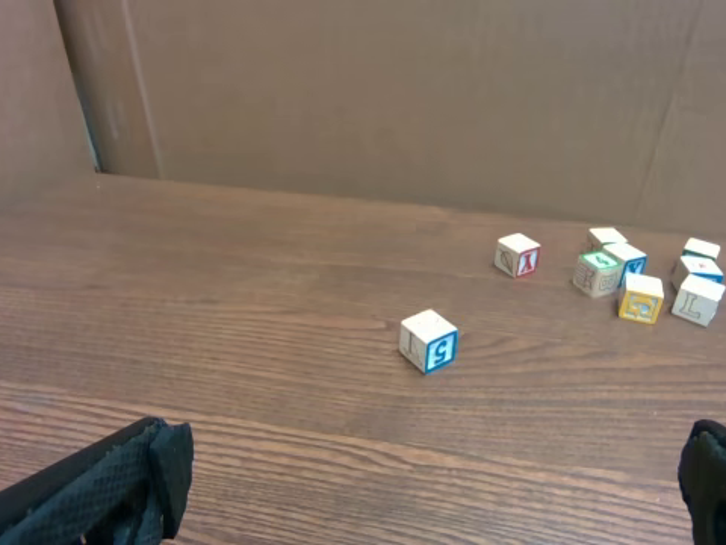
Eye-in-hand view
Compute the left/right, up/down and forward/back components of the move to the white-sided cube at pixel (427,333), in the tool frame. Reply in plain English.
It's 0.7cm right, 11.9cm down and 22.3cm forward in the gripper's frame.
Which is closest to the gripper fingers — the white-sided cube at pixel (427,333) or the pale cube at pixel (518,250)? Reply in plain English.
The white-sided cube is closer.
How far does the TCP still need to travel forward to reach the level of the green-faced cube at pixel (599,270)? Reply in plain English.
About 32.8cm along the axis.
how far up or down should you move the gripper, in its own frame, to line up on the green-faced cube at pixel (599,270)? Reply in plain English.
In the tool frame, the vertical correction needed to align with the green-faced cube at pixel (599,270) is 12.0cm down.
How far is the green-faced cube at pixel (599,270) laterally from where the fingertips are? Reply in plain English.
16.4cm right, more or less.
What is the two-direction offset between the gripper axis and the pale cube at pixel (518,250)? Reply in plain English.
Aligning the claw with the pale cube at pixel (518,250) in the tool frame takes 9.5cm right and 11.4cm down.
